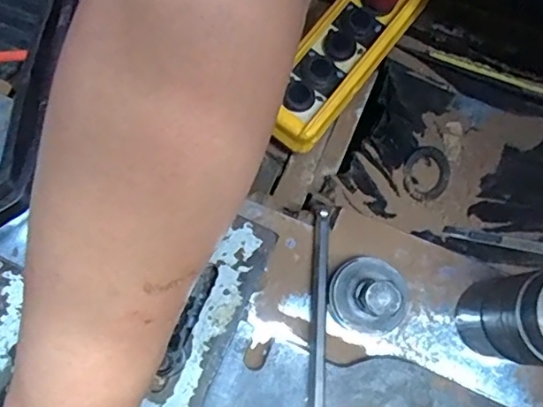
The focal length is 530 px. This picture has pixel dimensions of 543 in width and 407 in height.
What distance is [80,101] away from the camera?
17.0 cm

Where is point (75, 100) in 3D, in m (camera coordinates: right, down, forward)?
(-0.065, -0.034, 0.171)

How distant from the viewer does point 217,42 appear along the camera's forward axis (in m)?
0.153

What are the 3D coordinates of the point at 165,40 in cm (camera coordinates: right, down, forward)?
(-3.1, -4.8, 15.2)

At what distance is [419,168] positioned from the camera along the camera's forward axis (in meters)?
0.571

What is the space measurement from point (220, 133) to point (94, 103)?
4.2 cm

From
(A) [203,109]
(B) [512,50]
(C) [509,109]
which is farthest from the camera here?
(C) [509,109]

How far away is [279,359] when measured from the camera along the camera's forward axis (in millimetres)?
388

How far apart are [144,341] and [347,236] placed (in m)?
0.239

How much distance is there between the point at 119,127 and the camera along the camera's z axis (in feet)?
0.551

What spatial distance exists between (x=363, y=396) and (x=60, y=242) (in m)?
0.269

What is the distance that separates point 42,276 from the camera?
0.201 meters

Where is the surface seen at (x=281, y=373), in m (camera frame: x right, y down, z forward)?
(0.007, 0.124, 0.386)

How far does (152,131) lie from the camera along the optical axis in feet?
0.547

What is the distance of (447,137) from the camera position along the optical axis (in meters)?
0.570

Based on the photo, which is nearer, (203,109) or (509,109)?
(203,109)

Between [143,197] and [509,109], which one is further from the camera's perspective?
[509,109]

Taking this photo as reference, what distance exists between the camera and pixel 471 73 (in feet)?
1.732

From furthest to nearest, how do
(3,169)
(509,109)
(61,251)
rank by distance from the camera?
(509,109) → (3,169) → (61,251)

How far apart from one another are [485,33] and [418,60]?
0.064 meters

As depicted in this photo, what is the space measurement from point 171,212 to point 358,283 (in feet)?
0.763

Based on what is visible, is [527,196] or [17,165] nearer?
[17,165]

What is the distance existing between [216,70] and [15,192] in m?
0.276
